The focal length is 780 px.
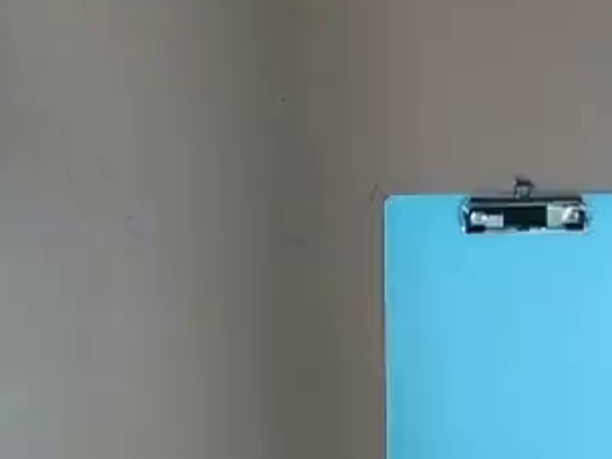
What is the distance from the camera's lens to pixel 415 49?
593 millimetres

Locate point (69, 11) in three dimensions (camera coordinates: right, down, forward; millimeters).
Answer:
(-180, -170, 629)

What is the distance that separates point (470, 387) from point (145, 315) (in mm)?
264

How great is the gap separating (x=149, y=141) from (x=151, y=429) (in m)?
0.23

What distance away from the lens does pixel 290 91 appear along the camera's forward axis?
0.61m

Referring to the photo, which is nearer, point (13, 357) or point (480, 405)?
point (480, 405)

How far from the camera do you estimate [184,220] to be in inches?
24.94

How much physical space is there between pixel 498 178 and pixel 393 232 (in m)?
0.09

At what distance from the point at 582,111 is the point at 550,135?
31mm

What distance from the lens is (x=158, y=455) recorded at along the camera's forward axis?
0.66 meters

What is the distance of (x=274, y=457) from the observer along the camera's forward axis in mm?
642

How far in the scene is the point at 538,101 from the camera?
58.3cm

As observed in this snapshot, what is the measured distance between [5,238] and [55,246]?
4.1cm

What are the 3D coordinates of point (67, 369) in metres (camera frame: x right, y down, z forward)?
(-0.188, 0.111, 0.659)

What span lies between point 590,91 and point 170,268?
1.175 feet

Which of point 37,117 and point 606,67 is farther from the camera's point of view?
point 37,117

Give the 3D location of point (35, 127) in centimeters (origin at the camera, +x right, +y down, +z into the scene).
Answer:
(-20.9, -8.0, 64.3)

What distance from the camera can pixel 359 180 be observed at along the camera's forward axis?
0.61 m

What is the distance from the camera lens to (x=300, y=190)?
2.025 feet

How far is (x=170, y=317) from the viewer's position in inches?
25.32
